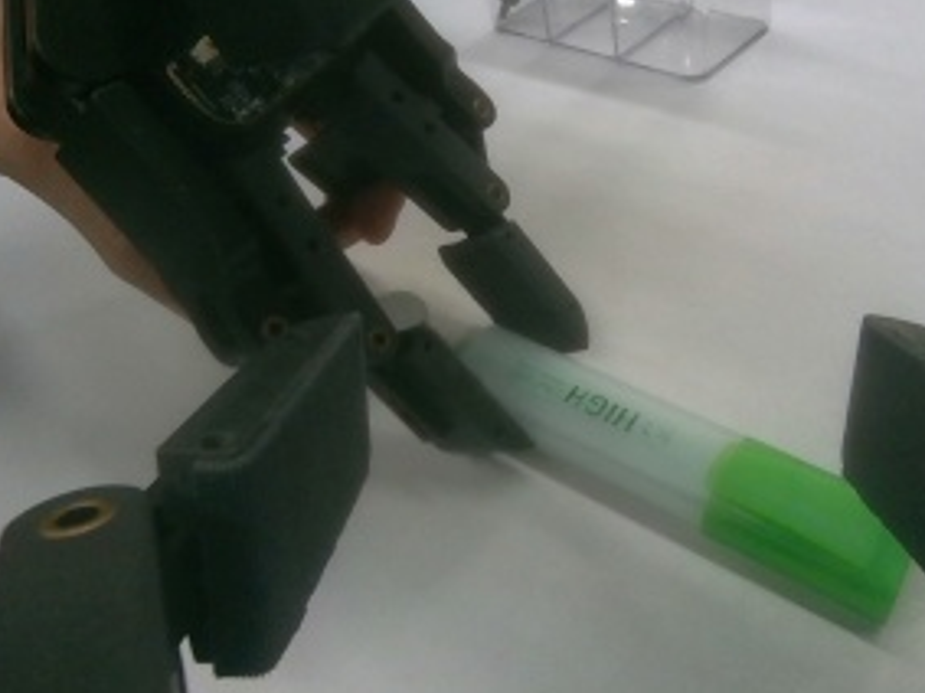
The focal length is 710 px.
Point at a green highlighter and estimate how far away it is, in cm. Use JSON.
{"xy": [769, 508], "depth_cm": 14.8}
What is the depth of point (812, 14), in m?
0.322
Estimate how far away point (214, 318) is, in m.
0.133
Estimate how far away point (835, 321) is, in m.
0.198
